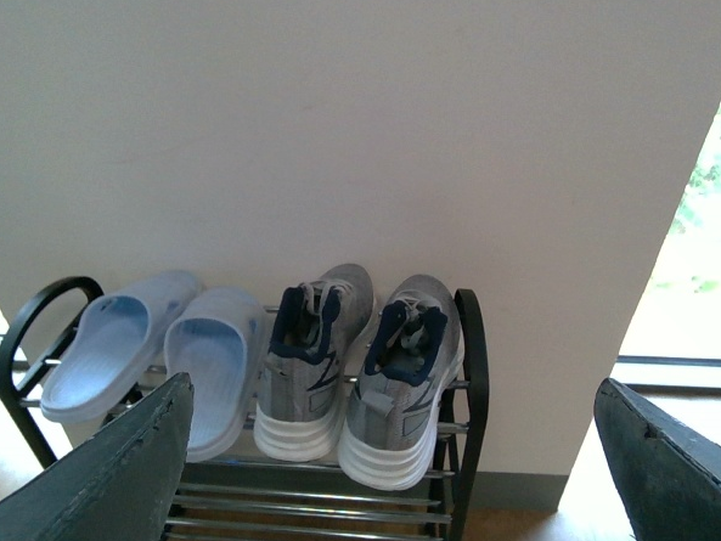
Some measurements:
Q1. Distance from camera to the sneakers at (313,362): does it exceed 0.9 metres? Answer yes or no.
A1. no

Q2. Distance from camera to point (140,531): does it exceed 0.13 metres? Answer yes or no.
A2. no

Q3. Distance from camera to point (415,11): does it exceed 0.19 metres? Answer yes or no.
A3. yes

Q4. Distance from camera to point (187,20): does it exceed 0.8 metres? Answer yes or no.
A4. no

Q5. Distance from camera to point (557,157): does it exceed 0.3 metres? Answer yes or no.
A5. yes

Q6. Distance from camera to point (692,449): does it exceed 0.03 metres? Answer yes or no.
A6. yes

